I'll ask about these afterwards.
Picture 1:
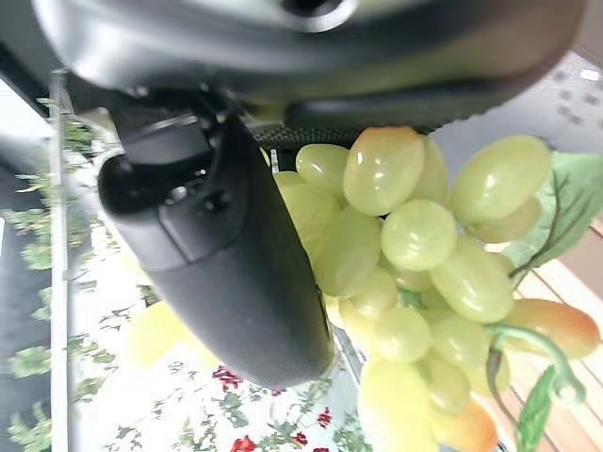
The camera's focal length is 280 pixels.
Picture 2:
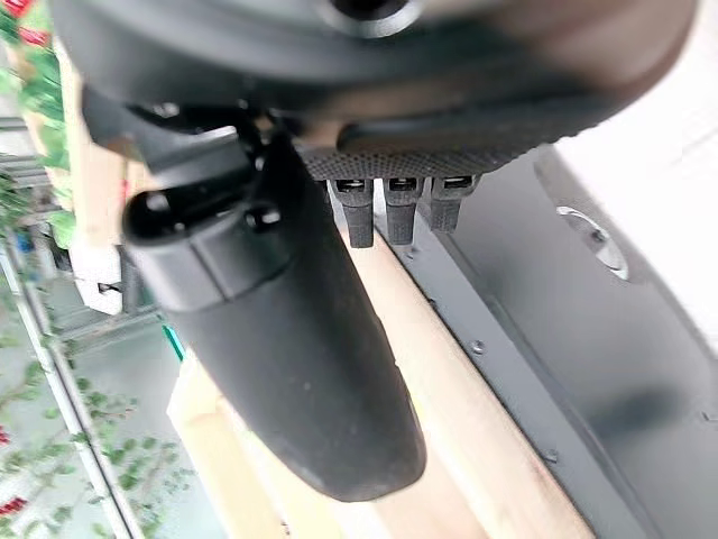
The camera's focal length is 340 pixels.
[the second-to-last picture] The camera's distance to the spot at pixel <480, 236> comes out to 10 cm.
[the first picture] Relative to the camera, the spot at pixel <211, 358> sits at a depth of 12 cm.
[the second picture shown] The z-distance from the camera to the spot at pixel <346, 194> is 12 cm.
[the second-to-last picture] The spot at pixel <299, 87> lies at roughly 5 cm from the camera.
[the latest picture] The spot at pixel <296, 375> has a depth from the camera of 7 cm.
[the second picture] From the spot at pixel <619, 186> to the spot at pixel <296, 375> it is 56 cm.
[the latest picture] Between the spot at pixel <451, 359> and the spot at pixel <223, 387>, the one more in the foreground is the spot at pixel <223, 387>.
